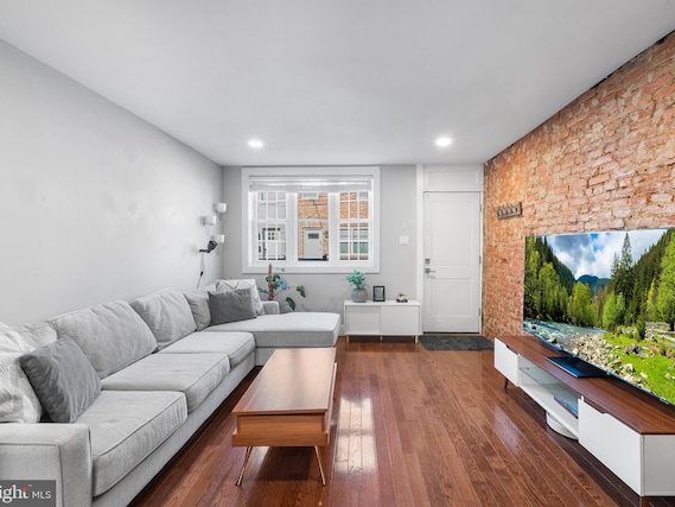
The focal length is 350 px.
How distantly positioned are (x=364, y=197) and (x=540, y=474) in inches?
157

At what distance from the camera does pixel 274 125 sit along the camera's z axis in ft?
11.2

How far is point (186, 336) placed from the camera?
337 cm

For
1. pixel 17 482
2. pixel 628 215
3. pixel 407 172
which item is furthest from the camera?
pixel 407 172

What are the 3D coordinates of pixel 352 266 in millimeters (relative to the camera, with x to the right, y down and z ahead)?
(236, 191, 5170)

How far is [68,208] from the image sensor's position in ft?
8.43

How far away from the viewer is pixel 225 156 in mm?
4659

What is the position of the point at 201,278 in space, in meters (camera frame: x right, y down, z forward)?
(-1.73, 0.32, 4.58)

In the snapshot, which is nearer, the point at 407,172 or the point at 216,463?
the point at 216,463

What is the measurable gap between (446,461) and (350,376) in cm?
149

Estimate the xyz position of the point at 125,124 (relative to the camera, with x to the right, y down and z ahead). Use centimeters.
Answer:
(-183, -112, 313)

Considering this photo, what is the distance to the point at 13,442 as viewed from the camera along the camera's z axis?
1402 millimetres

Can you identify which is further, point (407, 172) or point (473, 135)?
point (407, 172)

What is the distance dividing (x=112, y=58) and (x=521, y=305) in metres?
4.10

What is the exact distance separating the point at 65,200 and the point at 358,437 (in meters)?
2.61

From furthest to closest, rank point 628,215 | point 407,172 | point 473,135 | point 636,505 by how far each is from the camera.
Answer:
point 407,172 → point 473,135 → point 628,215 → point 636,505

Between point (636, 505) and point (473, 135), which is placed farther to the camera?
point (473, 135)

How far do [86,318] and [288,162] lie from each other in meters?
3.17

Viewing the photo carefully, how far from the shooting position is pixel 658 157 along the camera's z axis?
6.40 feet

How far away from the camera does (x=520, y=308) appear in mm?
3742

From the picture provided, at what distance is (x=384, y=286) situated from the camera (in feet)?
16.7

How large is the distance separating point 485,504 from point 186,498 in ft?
5.00

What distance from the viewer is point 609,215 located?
2.38 m
